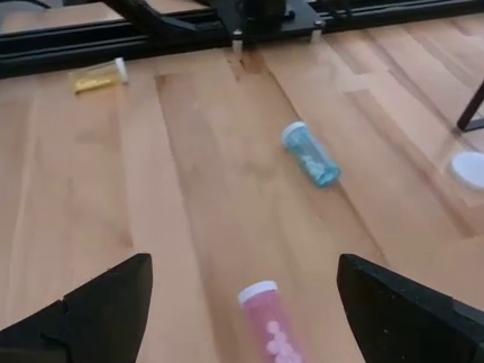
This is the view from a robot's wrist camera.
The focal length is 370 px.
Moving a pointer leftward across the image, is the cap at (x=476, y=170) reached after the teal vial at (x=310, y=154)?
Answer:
no
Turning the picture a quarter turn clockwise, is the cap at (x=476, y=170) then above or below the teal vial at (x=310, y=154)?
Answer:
below
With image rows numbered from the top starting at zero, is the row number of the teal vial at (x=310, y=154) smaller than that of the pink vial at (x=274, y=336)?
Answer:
yes
